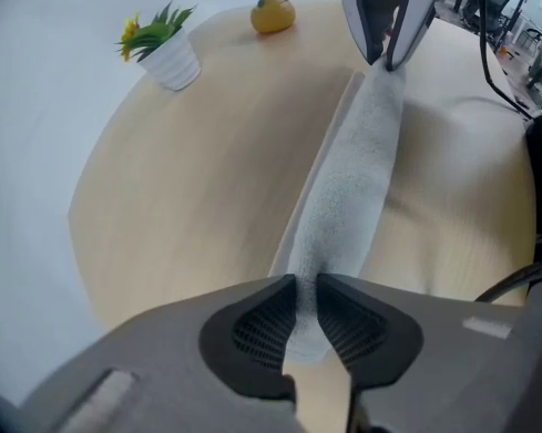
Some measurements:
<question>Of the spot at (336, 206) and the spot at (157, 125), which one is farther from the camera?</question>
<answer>spot at (157, 125)</answer>
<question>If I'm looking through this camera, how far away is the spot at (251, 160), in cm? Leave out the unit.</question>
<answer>17.9</answer>
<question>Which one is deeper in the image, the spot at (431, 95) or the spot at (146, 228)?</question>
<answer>spot at (146, 228)</answer>
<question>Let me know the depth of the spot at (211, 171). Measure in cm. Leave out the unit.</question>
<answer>19.5</answer>
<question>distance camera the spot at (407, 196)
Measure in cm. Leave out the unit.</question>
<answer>11.9</answer>
